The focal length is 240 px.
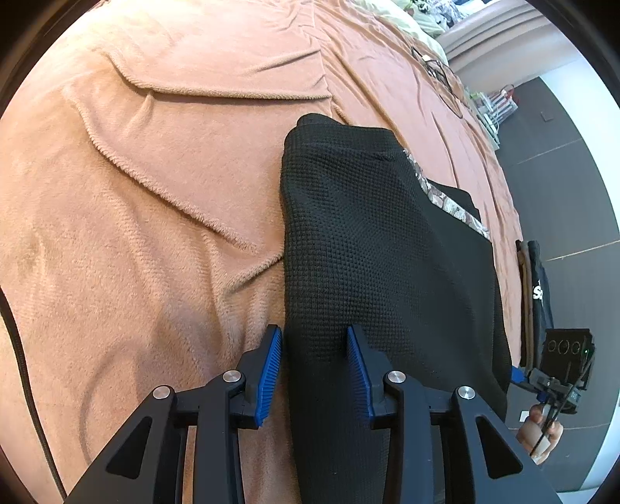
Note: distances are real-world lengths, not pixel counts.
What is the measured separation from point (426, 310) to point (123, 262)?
0.187 metres

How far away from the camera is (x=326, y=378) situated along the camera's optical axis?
0.365 ft

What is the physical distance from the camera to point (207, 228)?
4.40 inches

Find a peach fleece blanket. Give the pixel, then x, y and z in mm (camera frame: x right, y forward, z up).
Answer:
[154,193], at (-81, 101, 38)

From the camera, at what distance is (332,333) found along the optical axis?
113mm

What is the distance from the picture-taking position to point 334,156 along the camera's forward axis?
5.28 inches

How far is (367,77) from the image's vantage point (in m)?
0.252

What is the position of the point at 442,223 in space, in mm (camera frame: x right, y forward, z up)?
(119, 191, 39)

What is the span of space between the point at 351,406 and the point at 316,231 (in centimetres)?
9.5

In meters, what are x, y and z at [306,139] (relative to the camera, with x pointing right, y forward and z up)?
(-0.002, 0.135, 0.079)

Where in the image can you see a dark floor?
(561, 174)

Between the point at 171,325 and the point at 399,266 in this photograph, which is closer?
the point at 171,325

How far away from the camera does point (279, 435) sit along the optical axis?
112 mm

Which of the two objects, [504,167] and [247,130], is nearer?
[247,130]

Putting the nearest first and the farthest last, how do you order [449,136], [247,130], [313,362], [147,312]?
1. [147,312]
2. [313,362]
3. [247,130]
4. [449,136]

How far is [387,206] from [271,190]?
0.074m

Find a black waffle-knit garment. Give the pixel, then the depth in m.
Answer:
(368, 248), 0.132 m

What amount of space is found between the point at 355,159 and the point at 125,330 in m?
0.158

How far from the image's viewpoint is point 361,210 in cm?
13.9

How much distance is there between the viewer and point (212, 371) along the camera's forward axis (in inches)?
3.90
